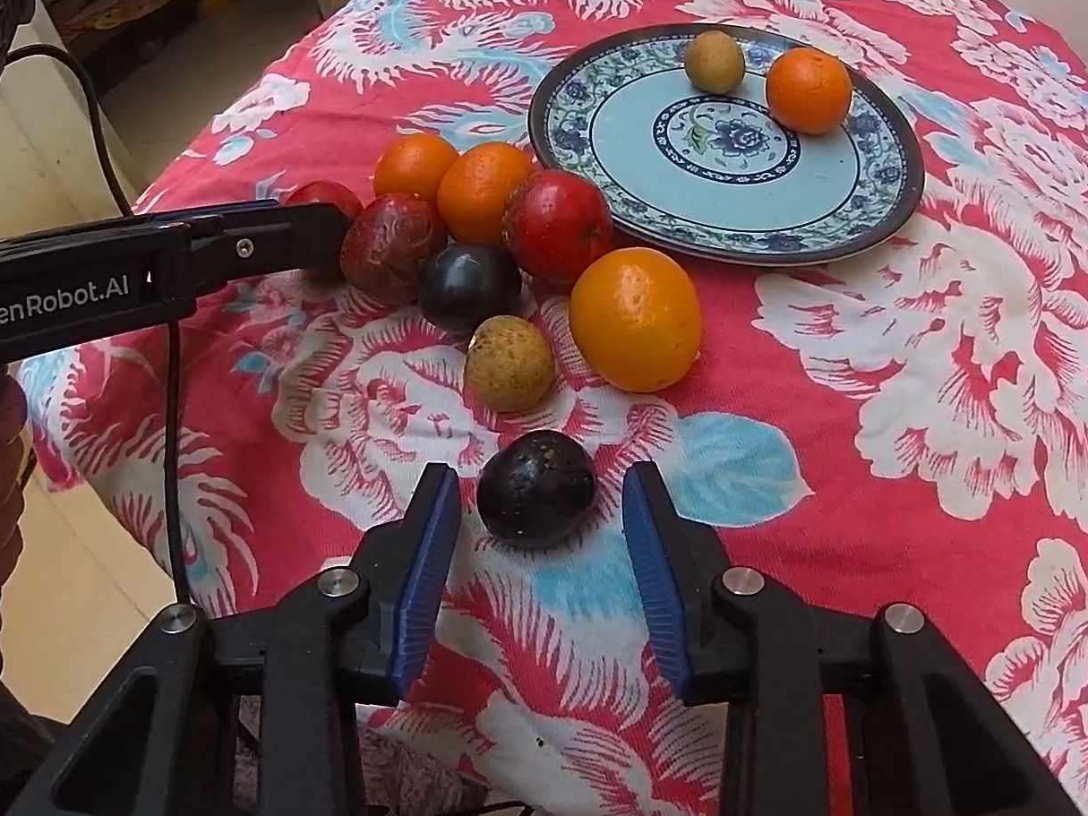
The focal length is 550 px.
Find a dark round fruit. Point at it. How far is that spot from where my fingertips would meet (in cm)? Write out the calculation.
Where the fingertips would meet: pixel (549, 488), depth: about 12.9 cm
Dark round fruit: pixel (536, 489), depth: about 11.3 cm
Forward = object depth - fingertip depth = 11.3 - 12.9 = -1.6 cm
Right of the fingertips: about -0.3 cm
Down from the fingertips: about -0.4 cm
Distance = sqrt(forward^2 + right^2 + down^2) = sqrt((-1.6)^2 + (-0.3)^2 + (-0.4)^2) = 1.7 cm
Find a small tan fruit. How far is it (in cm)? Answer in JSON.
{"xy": [714, 62], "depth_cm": 19.3}
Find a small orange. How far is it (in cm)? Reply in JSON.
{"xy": [809, 90], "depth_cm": 16.9}
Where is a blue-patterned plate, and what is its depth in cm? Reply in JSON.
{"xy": [857, 201], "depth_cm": 16.5}
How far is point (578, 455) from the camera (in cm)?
11.8
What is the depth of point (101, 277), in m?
0.076
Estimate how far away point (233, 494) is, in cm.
13.8
